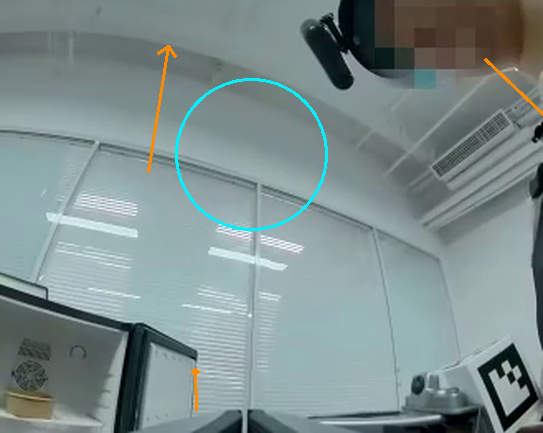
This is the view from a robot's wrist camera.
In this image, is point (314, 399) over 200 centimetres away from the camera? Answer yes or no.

no

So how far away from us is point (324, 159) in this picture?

242 centimetres

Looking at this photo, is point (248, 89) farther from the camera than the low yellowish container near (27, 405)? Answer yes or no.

yes

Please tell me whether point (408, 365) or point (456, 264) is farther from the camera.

point (456, 264)

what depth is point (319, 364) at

122 centimetres

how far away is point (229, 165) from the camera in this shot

179 centimetres

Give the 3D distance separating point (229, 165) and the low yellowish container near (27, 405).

170 centimetres

